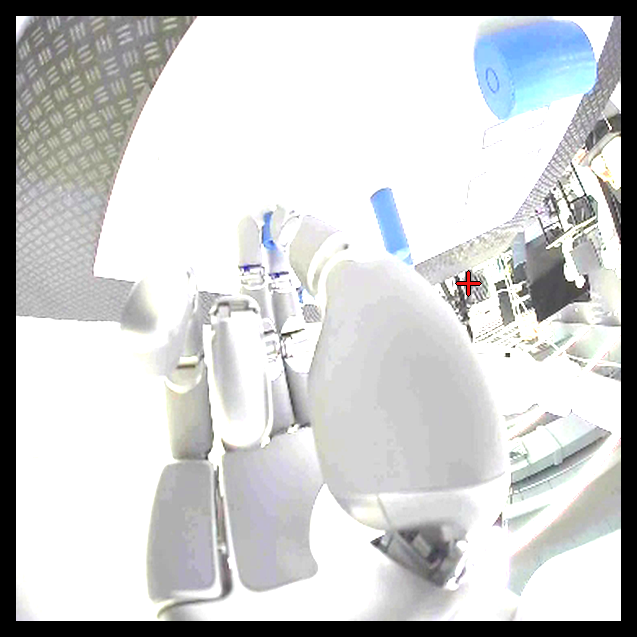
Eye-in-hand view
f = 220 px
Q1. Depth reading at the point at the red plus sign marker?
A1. The point at the red plus sign marker sits about 27.8 inches away.

